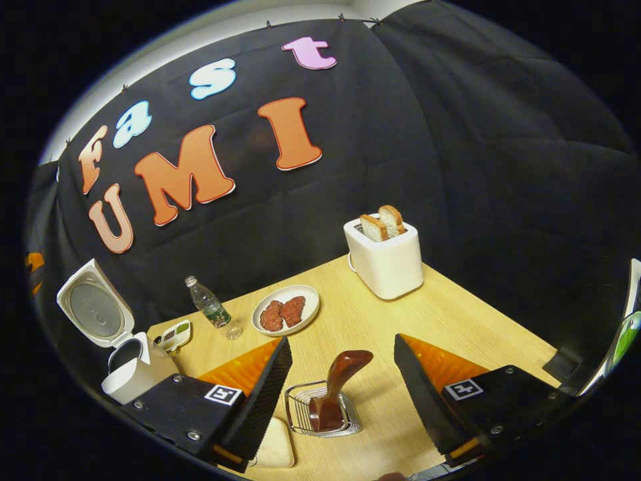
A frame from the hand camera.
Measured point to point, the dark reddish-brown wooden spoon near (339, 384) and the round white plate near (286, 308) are 15.8 in apart.
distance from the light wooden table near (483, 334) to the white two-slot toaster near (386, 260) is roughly 9.7 in
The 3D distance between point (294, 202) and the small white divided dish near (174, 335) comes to 28.8 in.
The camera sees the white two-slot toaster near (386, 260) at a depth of 15.5 in.
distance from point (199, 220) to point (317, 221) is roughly 17.3 in
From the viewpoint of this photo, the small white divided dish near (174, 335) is 22.7 in away.
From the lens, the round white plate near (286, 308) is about 21.3 in away.
